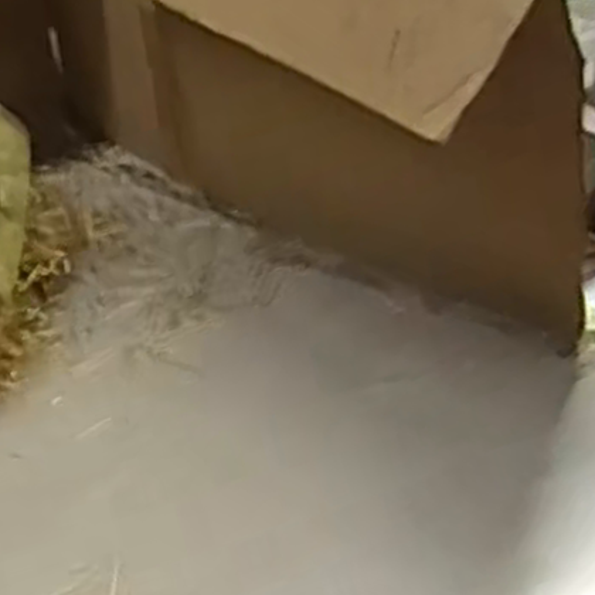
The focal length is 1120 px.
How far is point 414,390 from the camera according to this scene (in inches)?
26.97

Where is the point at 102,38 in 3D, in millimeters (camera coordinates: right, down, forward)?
(-165, -217, 954)

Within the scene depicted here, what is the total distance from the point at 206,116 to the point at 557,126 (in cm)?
32.4

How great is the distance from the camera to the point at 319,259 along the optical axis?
31.88 inches

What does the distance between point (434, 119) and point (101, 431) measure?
0.274 meters

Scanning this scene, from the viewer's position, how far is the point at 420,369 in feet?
2.298

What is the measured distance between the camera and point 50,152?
1012 millimetres

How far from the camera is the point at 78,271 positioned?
0.837 meters

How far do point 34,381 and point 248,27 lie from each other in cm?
26.2

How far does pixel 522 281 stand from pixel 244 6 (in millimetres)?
230

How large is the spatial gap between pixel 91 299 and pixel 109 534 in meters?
0.249

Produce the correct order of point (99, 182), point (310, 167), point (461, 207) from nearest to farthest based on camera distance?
point (461, 207) → point (310, 167) → point (99, 182)

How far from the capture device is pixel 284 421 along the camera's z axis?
2.160 ft

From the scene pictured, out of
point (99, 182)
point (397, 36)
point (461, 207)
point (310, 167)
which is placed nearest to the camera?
point (397, 36)

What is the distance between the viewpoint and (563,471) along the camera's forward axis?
666mm

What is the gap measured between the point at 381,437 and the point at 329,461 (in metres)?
0.042

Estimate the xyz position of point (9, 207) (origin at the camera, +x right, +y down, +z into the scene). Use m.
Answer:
(-0.194, -0.060, 0.747)

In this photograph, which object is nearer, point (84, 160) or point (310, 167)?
point (310, 167)

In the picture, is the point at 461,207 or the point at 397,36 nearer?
the point at 397,36

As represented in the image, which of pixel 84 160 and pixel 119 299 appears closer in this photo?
pixel 119 299

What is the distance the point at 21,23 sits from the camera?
0.947m

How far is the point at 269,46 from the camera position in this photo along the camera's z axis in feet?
2.147

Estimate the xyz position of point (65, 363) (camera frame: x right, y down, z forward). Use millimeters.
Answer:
(-155, 44, 738)
